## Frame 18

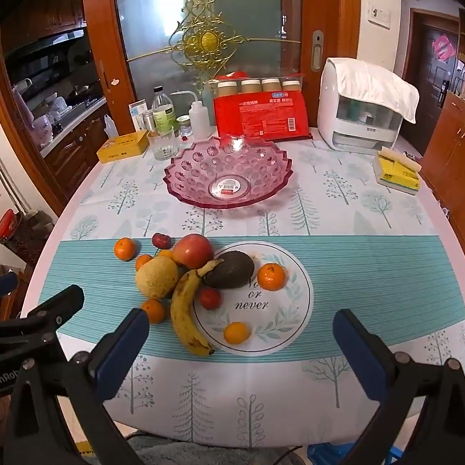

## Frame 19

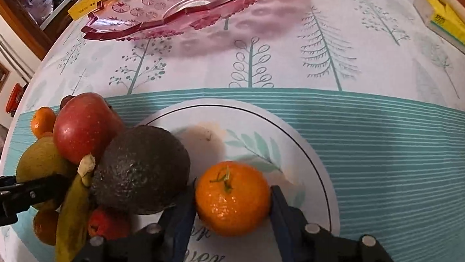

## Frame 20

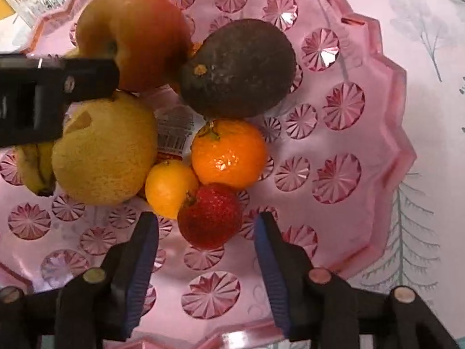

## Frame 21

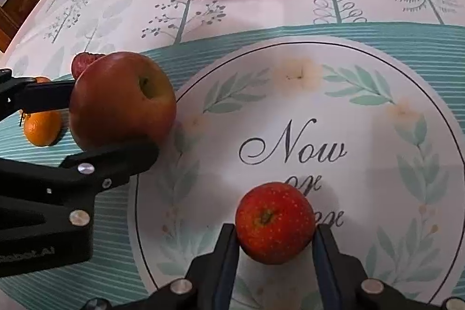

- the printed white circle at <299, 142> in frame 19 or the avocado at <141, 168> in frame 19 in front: the avocado
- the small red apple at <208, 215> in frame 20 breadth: 0.04 m
